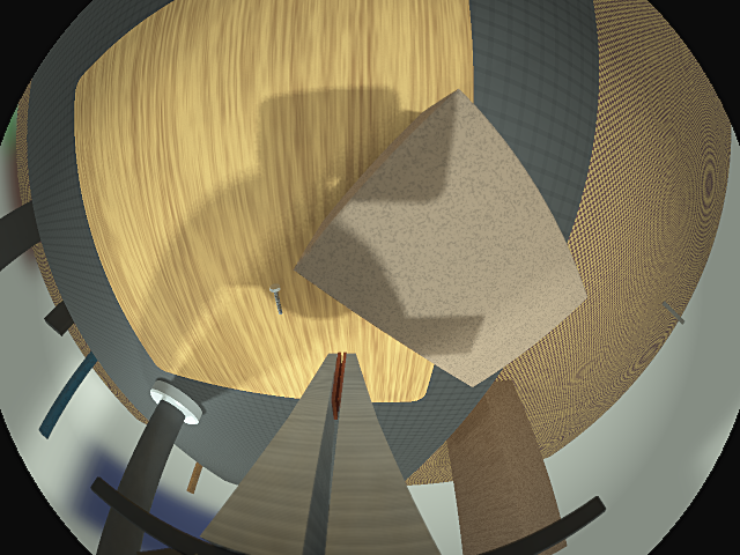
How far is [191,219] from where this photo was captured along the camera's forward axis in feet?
0.419

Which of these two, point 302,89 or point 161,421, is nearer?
point 302,89

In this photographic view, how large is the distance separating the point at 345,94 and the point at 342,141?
1.00 inches

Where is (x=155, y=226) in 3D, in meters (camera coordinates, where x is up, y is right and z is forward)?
(0.038, -0.158, 0.128)

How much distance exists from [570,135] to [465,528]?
210.3cm

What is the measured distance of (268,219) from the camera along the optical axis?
130 mm

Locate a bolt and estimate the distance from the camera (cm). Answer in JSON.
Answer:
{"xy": [275, 288], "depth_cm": 14.7}

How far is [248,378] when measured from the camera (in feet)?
0.685

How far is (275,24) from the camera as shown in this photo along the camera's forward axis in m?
0.072

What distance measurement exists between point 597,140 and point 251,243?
4.527ft

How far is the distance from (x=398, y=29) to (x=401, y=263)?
0.391 feet

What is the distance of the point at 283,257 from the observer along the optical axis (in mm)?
142

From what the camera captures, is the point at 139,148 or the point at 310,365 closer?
the point at 139,148

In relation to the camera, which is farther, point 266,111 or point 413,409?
point 413,409

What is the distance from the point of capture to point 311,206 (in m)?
0.126

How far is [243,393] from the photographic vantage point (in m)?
0.227

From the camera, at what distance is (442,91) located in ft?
0.308

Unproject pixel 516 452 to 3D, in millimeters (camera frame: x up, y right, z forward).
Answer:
(-992, 828, 955)

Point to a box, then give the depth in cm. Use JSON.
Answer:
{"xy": [448, 246], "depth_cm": 7.6}
